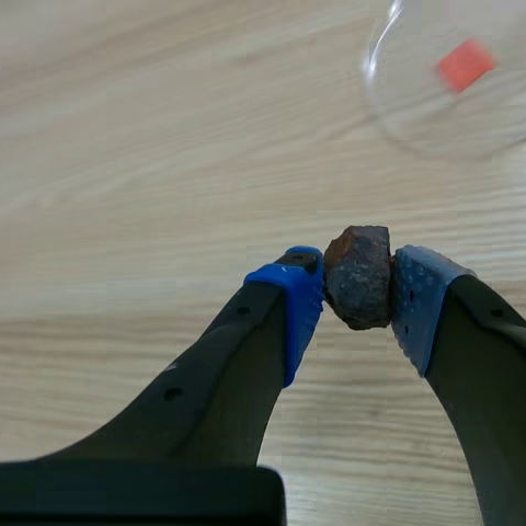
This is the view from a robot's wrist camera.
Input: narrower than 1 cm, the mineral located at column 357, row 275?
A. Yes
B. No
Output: B
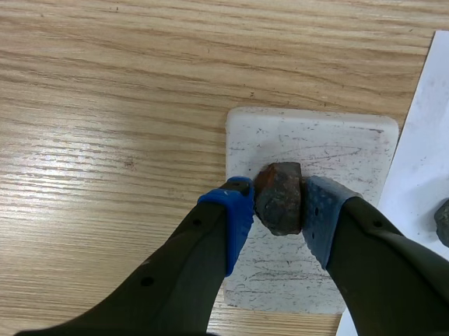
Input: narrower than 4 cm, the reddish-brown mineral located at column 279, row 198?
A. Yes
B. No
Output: A
